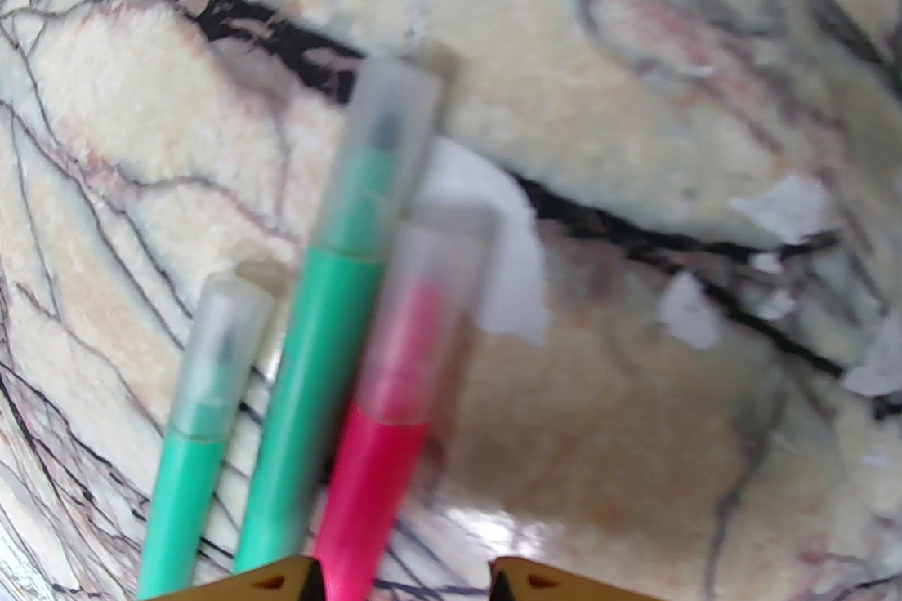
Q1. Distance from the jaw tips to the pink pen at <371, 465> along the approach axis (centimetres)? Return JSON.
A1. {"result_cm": 1.4}

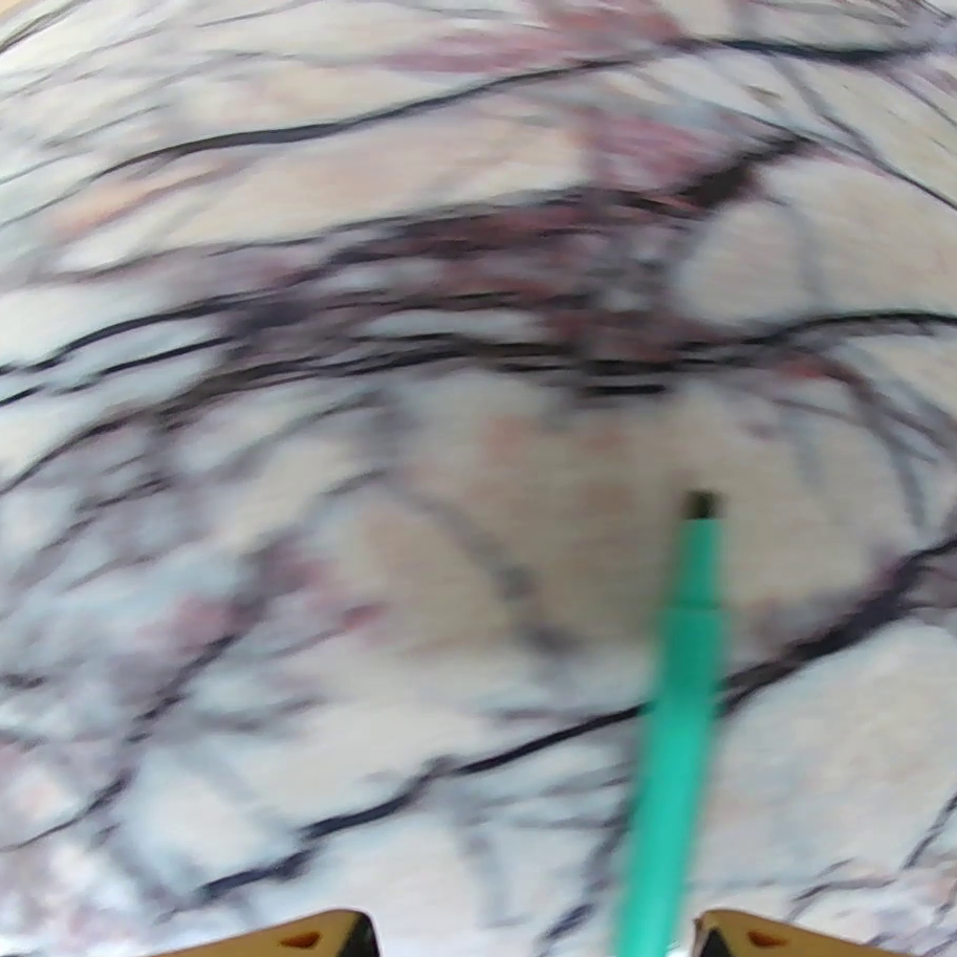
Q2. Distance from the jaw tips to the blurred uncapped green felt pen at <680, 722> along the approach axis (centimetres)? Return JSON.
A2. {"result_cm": 5.3}

